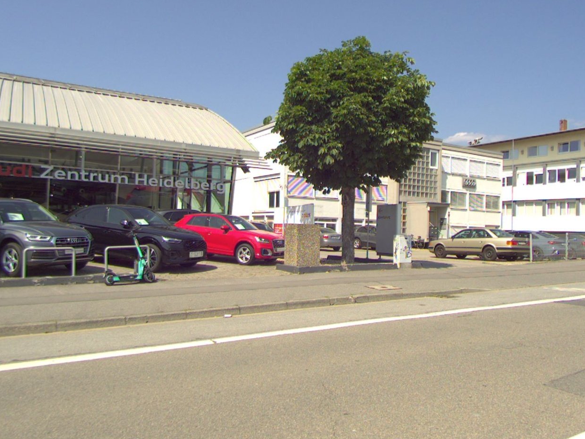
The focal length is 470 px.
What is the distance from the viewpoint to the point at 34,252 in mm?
9788

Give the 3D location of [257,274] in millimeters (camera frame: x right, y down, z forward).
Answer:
(-909, 1353, 11920)

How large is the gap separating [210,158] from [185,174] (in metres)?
1.70

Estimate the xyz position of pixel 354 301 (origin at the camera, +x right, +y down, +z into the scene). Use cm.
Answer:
(123, 159, 946)

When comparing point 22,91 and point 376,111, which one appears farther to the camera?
point 22,91

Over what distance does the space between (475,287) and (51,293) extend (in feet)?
31.8

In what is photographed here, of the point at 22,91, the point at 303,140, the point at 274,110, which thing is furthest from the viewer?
the point at 22,91

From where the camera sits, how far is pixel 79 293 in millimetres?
8571

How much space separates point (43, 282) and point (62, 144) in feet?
25.7

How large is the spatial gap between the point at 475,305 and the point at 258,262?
7273 mm

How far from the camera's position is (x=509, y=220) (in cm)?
5540

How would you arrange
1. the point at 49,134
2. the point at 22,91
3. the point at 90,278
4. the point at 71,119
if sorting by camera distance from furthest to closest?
1. the point at 22,91
2. the point at 71,119
3. the point at 49,134
4. the point at 90,278

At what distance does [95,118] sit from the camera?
18.4 m

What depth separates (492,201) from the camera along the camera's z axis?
47.3m

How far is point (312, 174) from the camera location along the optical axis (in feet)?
51.3

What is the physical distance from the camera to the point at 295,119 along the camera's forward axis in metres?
13.3

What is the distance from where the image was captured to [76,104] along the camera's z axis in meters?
19.4

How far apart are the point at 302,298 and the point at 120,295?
3.48 metres

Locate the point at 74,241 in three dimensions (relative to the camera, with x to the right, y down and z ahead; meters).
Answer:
(-5.02, 0.49, 10.56)

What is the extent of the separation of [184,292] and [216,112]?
57.6 ft

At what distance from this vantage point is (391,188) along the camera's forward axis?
125ft

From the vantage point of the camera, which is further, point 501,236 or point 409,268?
point 501,236

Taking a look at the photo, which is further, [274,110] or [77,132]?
[77,132]
